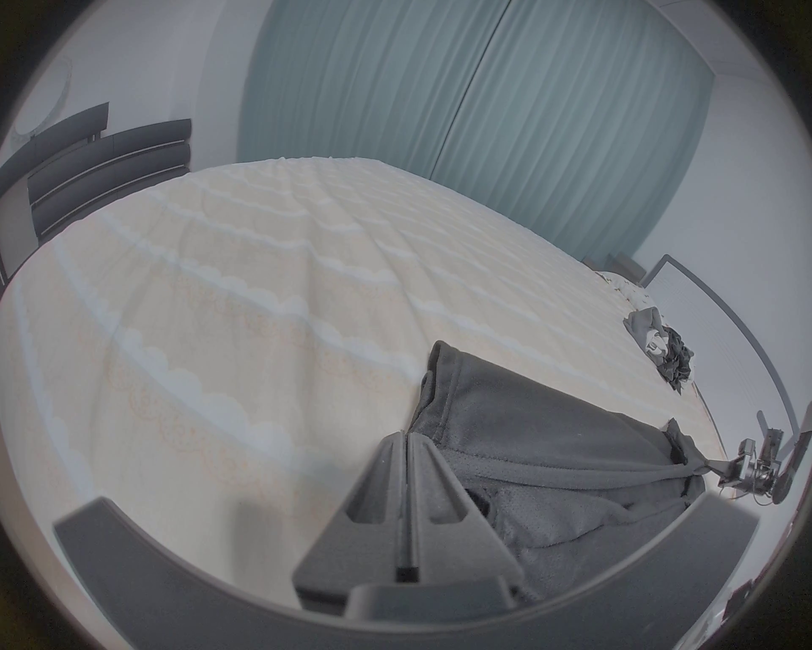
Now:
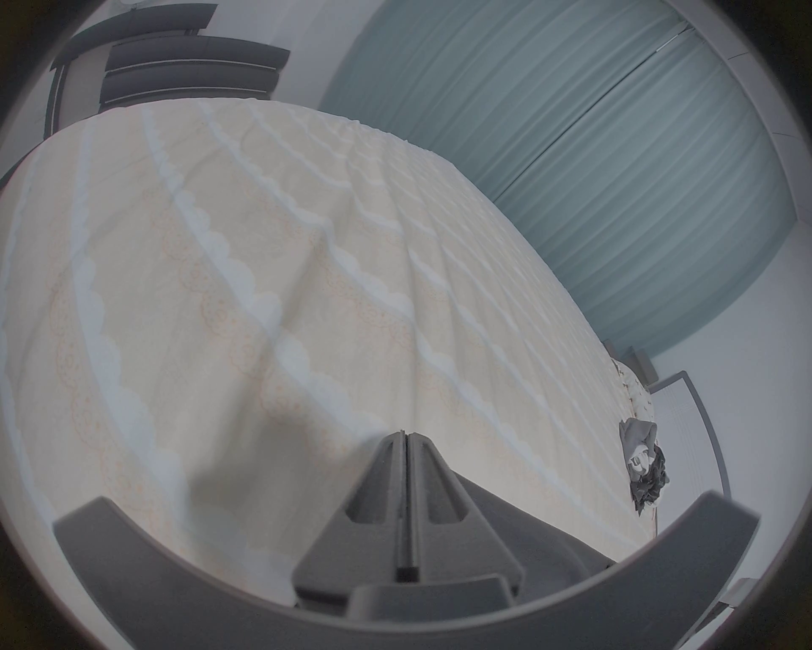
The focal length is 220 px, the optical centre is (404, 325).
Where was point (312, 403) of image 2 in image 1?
[353, 355]
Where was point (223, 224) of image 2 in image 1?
[230, 270]
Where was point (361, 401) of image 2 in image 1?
[386, 345]
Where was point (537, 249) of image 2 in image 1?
[487, 203]
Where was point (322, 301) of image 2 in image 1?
[330, 293]
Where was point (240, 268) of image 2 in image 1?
[261, 292]
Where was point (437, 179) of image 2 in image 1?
[372, 178]
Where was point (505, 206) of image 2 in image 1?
[442, 177]
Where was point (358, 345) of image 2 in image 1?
[368, 312]
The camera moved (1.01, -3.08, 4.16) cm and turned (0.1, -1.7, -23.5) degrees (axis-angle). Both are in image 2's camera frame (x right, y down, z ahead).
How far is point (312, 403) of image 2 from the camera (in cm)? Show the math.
In image 1: (353, 355)
Lens distortion: small
Without the rotation = (353, 355) rotated by (-0.1, 1.7, 23.5) degrees = (352, 334)
Shift in y = 334 − 403 = -69 px
Pixels from centre = 334 − 325 = 9 px
Depth = (focal length × move down − pixels from centre × move ahead) ÷ shift = (220 × (-3.08) − 9 × 4.16) ÷ (-69) = (-677.6 − 37.44) ÷ (-69) = -715.04 ÷ (-69) = 10.4 cm
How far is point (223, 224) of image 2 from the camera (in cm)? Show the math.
In image 1: (230, 270)
Lens distortion: too large to triangulate
Estimated depth ≈ 10.9 cm
